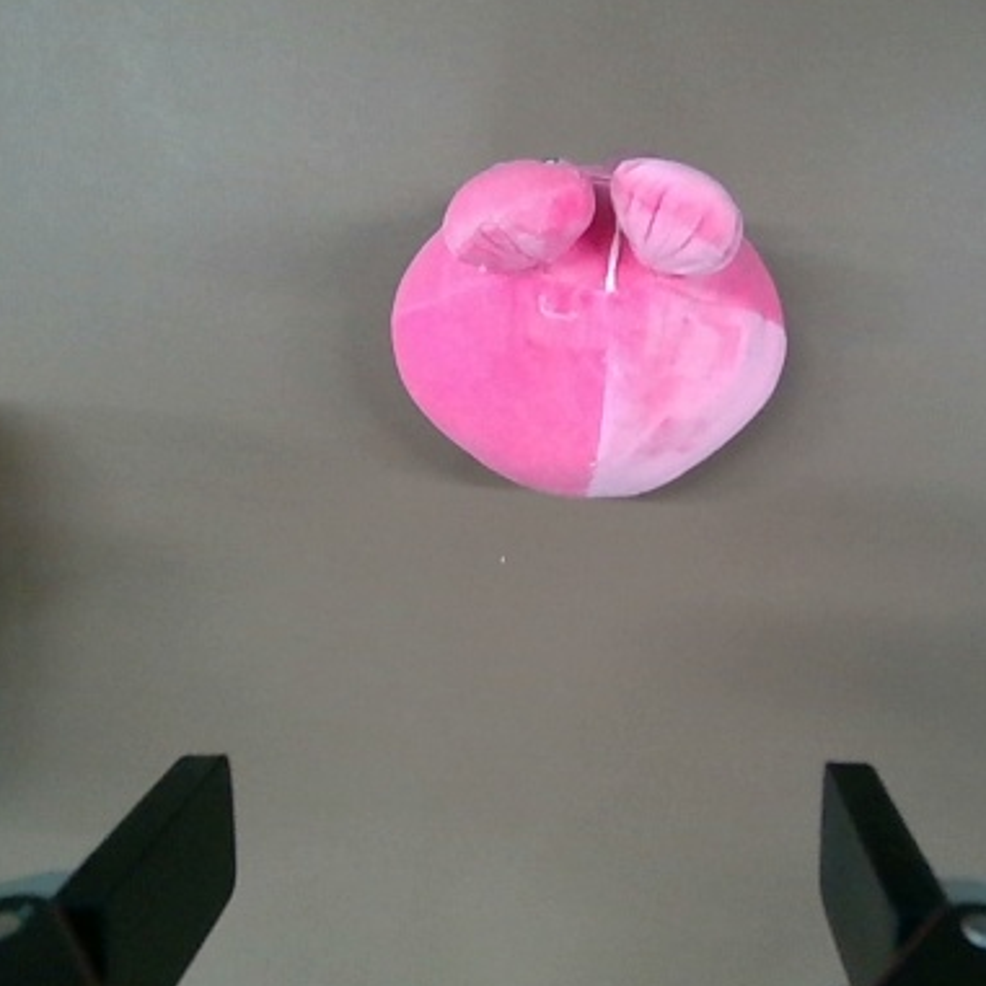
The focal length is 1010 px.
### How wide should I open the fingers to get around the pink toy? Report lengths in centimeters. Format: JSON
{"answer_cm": 18.1}

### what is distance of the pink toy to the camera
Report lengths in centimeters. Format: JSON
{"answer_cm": 41.0}

